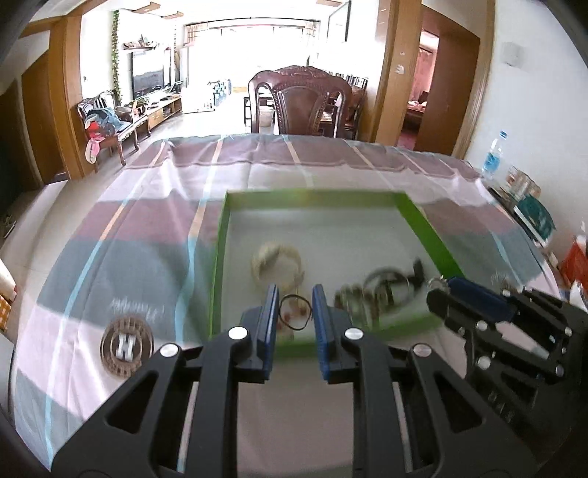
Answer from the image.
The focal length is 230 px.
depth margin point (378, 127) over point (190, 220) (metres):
1.64
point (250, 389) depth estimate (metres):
0.18
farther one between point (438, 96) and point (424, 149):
point (424, 149)
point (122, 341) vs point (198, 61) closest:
point (122, 341)
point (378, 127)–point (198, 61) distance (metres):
4.63
